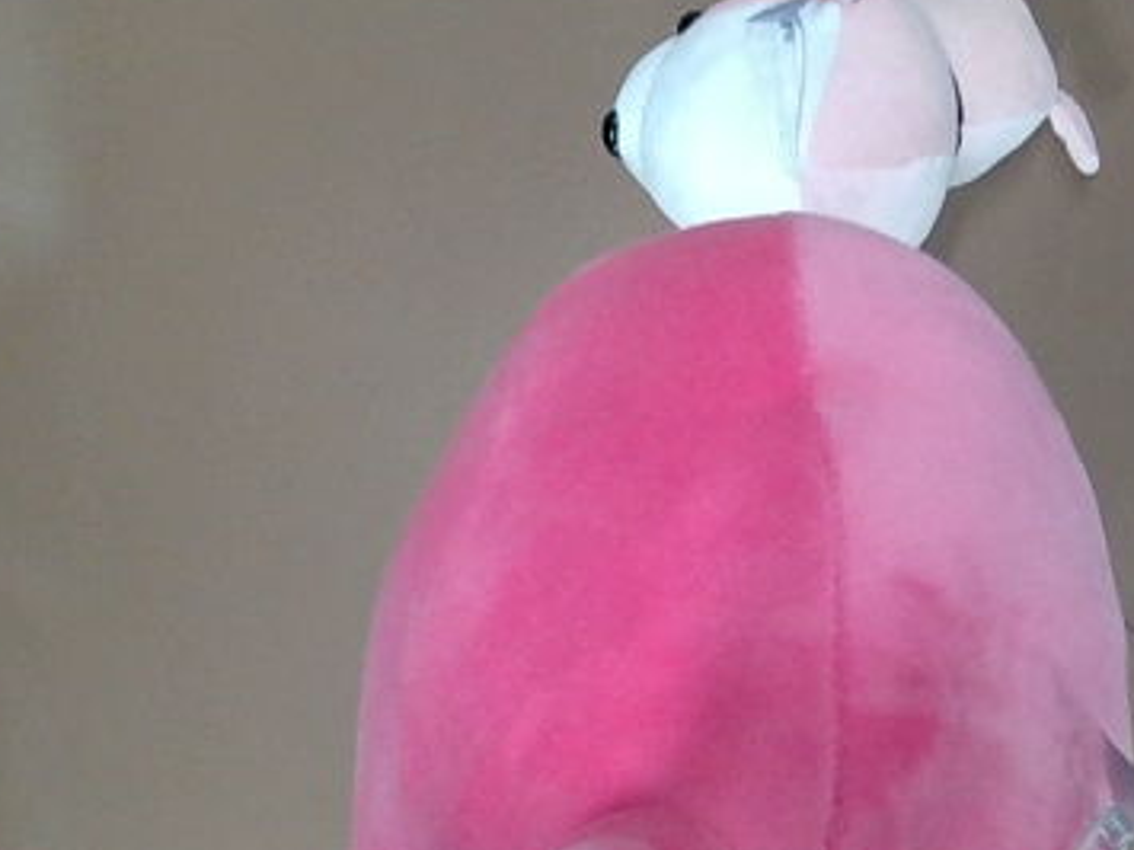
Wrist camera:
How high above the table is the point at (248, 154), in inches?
It's 0.0 inches up.
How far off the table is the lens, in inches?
The camera is at 21.7 inches.
